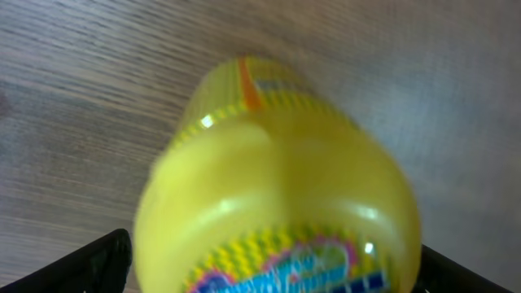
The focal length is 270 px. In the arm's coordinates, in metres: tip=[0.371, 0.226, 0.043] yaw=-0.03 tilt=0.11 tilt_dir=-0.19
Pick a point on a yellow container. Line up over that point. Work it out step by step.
Yellow container: at (278, 212)
Going straight down, the gripper lands at: (247, 168)
Gap right in the picture ≈ 0.003 m
Gap up in the picture ≈ 0.029 m (measured parallel to the ground, though from here the point appears below the landing spot)
Picture right, in the arm's axes = (cos(yaw), sin(yaw)) = (cos(-0.03), sin(-0.03)) = (1.000, -0.030)
Picture up, in the arm's axes = (-sin(yaw), cos(yaw)) = (0.030, 1.000)
Move = gap right × picture right + gap up × picture up = 0.003 × (1.000, -0.030) + 0.029 × (0.030, 1.000) = (0.004, 0.029) m
Goal = tip + move = (0.371, 0.226) + (0.004, 0.029) = (0.375, 0.255) m
Distance to move = √(0.004² + 0.029²) = 0.029 m
Lined up to begin with (within 0.02 m)? 0.029 ≥ 0.02, so no
